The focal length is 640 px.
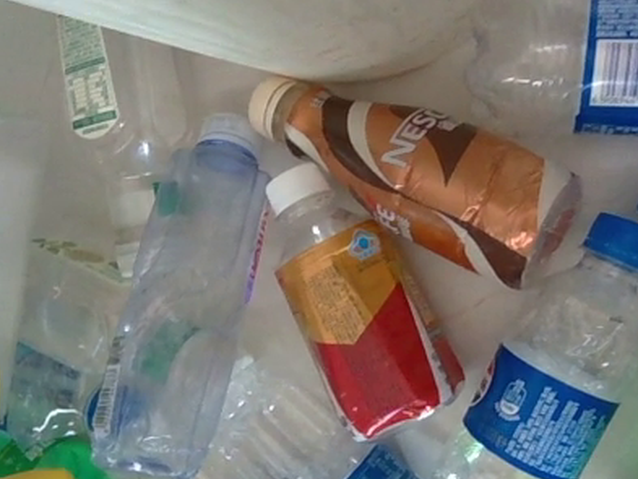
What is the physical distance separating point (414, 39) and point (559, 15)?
2.29 inches

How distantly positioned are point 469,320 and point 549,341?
6.3 centimetres

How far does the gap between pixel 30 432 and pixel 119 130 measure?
0.187 meters

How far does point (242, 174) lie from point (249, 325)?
0.093m

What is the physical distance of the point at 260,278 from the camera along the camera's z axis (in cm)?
36.3

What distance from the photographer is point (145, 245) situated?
12.88 inches

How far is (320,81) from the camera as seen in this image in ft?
1.032

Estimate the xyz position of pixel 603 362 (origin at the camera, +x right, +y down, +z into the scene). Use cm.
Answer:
(11.6, 5.0, 25.2)

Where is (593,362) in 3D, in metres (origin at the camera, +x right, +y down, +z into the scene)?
(0.112, 0.050, 0.252)

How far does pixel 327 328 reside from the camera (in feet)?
0.942

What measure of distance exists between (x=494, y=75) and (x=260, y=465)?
0.228m

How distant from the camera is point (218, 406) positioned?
0.291 m

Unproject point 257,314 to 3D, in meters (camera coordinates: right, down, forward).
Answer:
(-0.035, 0.043, 0.365)

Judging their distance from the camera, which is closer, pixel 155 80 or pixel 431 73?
pixel 431 73

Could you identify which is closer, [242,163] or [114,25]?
[114,25]

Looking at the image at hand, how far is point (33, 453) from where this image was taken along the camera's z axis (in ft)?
1.242

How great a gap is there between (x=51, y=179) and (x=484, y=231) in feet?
0.956

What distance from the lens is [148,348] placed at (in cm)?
29.2

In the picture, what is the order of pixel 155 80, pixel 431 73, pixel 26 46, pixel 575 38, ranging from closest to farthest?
1. pixel 575 38
2. pixel 431 73
3. pixel 155 80
4. pixel 26 46

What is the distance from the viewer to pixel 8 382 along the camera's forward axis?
1.184 feet

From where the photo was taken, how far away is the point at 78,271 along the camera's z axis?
364 mm

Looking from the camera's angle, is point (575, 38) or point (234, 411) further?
point (234, 411)

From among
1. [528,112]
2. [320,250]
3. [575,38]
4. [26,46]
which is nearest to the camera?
[575,38]
